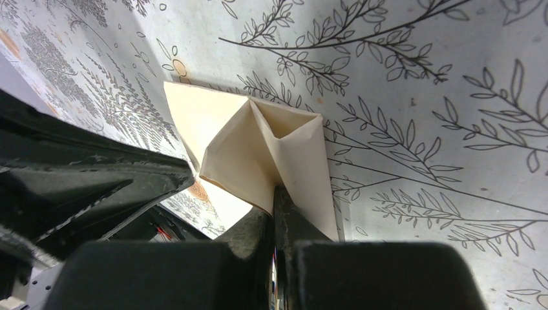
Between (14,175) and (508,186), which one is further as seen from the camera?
(14,175)

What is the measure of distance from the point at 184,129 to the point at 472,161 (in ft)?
0.479

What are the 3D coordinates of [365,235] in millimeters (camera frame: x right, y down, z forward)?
(41, 35, 128)

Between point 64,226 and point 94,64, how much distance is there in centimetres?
13.0

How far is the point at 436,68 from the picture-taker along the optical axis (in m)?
0.065

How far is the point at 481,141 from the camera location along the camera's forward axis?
69 mm

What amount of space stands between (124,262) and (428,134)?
0.077 m

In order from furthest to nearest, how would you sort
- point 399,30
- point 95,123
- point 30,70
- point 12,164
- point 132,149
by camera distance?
point 30,70
point 95,123
point 132,149
point 12,164
point 399,30

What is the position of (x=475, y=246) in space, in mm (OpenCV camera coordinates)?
(66, 29, 91)

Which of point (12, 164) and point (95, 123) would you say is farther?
point (95, 123)

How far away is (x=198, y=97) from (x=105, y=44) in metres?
0.087

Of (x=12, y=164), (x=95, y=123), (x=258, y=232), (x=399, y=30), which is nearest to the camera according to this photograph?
(x=399, y=30)

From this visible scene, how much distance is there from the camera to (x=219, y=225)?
279 millimetres

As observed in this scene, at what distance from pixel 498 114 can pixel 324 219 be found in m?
0.080

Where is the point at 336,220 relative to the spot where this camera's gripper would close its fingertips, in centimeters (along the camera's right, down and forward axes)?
(3.0, 1.2, -1.4)

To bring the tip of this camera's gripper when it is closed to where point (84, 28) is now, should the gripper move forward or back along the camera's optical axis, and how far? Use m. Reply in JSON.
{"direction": "forward", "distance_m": 0.028}

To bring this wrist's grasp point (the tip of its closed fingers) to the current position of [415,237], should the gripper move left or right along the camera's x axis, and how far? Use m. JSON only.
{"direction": "right", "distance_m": 0.054}

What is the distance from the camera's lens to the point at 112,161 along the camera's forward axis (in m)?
0.137

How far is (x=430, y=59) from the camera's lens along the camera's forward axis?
6.5cm

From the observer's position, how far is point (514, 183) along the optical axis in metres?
0.071

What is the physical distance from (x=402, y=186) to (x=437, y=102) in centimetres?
3.4

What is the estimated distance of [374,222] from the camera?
117 millimetres

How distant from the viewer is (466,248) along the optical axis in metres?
0.095

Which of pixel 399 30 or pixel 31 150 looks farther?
pixel 31 150

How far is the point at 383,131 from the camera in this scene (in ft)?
0.282

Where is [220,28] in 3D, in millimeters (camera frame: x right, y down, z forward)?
(-20, -47, 101)

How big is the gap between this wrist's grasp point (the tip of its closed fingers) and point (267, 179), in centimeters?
2.9
